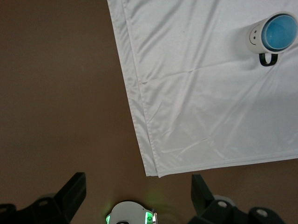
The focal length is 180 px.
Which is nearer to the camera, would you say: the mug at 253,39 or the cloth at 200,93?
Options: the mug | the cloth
the mug
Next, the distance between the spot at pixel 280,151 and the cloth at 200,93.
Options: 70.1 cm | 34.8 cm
34.8 cm
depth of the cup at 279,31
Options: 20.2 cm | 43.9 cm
43.9 cm
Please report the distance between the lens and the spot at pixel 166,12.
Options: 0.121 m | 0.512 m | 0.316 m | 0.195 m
0.512 m
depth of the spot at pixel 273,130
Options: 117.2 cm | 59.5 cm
59.5 cm
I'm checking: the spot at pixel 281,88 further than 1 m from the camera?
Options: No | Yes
No
